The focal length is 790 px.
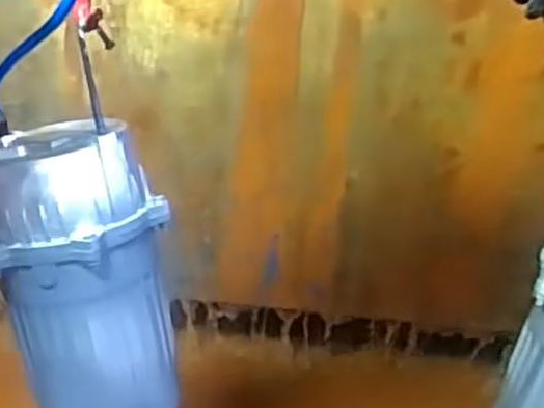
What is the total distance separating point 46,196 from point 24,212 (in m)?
0.021

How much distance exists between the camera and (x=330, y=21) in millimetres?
1305

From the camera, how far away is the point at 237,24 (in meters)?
1.276

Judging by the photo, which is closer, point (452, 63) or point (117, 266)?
point (117, 266)

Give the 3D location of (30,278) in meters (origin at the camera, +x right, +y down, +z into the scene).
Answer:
(-0.188, 0.058, 0.598)

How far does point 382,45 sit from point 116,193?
0.782 metres

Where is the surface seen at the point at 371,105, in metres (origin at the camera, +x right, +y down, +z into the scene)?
(0.161, -0.162, 1.346)

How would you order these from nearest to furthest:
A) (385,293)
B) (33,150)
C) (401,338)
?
(33,150), (385,293), (401,338)

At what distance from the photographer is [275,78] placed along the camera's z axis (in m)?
1.350

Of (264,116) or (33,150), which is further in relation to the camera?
(264,116)

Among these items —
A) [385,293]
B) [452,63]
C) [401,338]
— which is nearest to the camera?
[452,63]

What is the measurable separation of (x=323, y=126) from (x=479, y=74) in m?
0.256

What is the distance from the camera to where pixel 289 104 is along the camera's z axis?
1.365 meters

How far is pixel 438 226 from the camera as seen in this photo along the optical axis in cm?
142.2

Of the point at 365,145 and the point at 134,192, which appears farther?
the point at 365,145

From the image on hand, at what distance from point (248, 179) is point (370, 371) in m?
0.619

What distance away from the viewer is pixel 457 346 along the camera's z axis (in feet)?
5.872

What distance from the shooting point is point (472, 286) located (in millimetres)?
1450

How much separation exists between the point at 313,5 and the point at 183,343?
2.766ft

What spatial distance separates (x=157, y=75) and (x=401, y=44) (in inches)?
15.72

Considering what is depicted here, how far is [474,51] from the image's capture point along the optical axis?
128.7 cm

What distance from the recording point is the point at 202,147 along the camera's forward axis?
1.391m

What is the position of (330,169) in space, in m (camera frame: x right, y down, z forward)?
(0.099, -0.059, 1.396)
